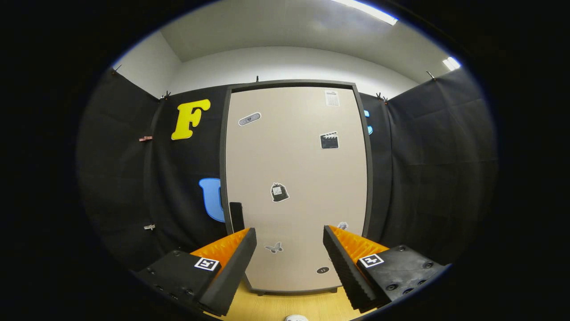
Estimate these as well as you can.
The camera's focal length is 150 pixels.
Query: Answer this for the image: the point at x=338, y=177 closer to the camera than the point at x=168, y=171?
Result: Yes.
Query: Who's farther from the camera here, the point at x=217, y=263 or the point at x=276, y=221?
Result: The point at x=276, y=221.
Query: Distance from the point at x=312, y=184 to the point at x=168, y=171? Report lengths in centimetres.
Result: 91 centimeters.
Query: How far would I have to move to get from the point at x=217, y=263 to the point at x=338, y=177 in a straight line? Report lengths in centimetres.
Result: 32 centimeters.
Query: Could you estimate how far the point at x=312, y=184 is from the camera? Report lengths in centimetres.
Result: 34 centimeters.
